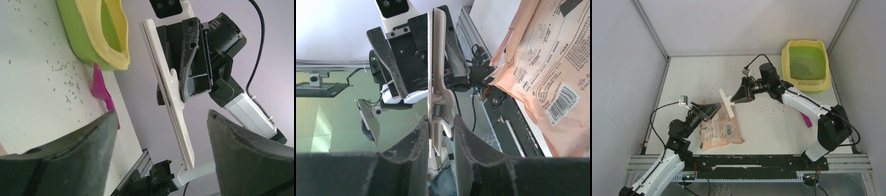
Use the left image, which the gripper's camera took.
Prompt: How big is the gap between the gripper tips and the clip at (170, 94)?
Response: It measures 2 centimeters.

